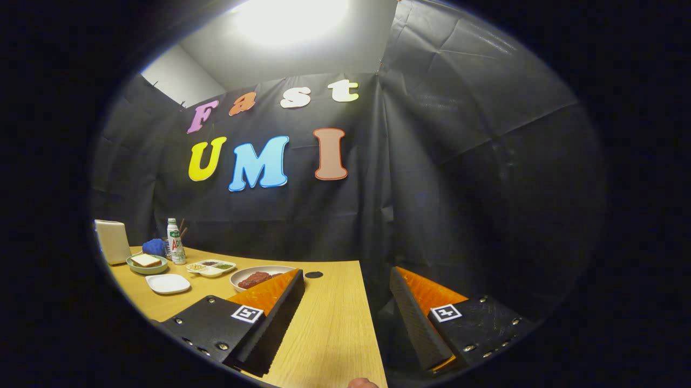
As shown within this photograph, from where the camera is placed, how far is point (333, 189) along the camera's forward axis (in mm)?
828

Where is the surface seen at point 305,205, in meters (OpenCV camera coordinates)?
(-0.207, 0.022, 0.811)

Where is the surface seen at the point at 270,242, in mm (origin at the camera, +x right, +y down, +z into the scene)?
(-385, 230, 779)

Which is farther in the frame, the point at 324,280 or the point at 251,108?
the point at 251,108

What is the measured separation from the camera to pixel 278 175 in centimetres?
80.9

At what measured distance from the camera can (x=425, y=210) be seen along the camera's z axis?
658 millimetres

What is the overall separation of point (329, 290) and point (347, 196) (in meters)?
0.537

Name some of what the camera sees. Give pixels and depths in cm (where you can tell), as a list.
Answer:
- plastic bottle (174, 242)
- glossy white rounded-square dish (167, 284)
- round green bowl (149, 271)
- shallow divided tray (211, 268): 41.6 cm
- pale wooden table (329, 323): 21.7 cm

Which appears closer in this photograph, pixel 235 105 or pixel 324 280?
pixel 324 280

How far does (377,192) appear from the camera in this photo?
822 mm

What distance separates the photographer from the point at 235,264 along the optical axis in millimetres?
483

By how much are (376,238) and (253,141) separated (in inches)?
34.69

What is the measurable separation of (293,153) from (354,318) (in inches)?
33.08

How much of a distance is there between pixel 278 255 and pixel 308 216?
0.275 metres

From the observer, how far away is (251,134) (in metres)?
0.844

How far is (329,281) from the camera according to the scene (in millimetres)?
422

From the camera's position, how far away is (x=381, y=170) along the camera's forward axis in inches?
32.78
